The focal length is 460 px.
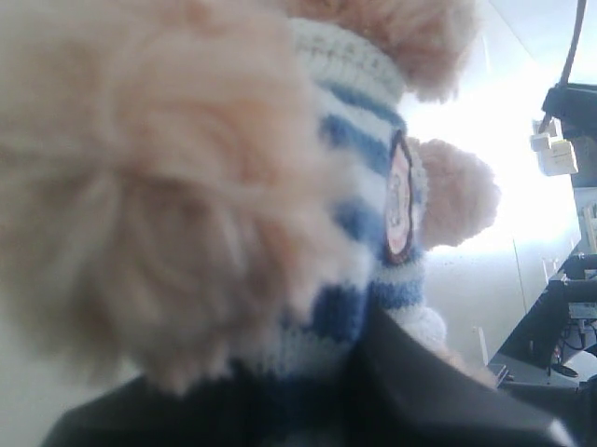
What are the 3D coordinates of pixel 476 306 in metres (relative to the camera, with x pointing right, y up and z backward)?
(0.255, -0.148, -0.658)

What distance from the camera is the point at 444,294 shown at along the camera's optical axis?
0.573 meters

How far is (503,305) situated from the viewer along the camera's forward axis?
2.511ft

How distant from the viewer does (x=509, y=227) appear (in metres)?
0.899

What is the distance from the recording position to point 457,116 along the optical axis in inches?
29.53

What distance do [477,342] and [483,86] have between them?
0.550 meters

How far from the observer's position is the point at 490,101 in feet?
3.177

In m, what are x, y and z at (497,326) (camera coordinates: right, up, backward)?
(0.313, -0.193, -0.721)

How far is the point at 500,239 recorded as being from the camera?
2.733 feet

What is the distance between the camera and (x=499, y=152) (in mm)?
952

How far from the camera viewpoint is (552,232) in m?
1.298

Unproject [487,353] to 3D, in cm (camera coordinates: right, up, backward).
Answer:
(27.0, -21.4, -65.7)

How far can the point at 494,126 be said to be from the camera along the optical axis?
0.955 meters
